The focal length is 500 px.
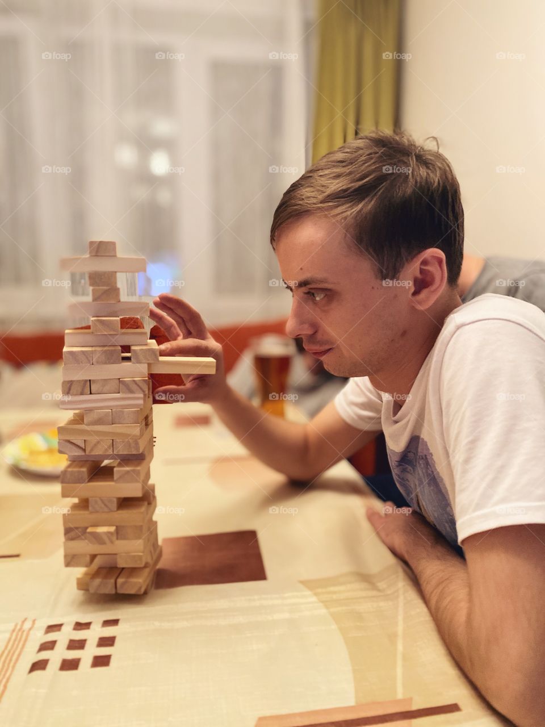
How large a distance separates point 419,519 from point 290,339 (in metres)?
0.93

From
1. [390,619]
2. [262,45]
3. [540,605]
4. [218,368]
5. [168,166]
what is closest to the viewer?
[540,605]

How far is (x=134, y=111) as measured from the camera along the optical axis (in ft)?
8.29

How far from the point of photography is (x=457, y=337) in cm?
58

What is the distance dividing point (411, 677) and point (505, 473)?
225 millimetres

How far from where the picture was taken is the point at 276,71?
226cm

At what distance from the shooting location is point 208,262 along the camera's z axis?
2.37 metres

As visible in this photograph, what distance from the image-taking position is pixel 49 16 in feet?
7.75

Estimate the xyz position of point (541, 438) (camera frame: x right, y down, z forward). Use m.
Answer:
(0.26, 0.07, 0.49)

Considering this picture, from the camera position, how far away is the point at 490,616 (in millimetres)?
475

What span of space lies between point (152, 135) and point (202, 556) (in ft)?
7.84

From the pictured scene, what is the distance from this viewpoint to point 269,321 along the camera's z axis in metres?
2.27

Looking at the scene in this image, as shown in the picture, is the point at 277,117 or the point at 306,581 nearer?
the point at 306,581

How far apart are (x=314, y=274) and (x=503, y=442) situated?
0.91 feet

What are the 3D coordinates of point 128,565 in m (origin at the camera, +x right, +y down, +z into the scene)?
(-0.18, 0.26, 0.64)

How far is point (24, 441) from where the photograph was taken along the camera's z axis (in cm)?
104

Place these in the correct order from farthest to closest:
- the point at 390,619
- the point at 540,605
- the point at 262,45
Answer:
the point at 262,45, the point at 390,619, the point at 540,605

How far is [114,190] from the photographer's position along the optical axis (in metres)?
2.51

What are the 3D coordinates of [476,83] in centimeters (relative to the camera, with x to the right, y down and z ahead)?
(33, -45, 81)

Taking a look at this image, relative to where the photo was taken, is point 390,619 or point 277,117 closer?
point 390,619

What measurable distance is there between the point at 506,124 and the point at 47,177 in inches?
94.0

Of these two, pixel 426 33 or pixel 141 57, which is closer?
pixel 426 33

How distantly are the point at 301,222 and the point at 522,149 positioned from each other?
0.41 metres
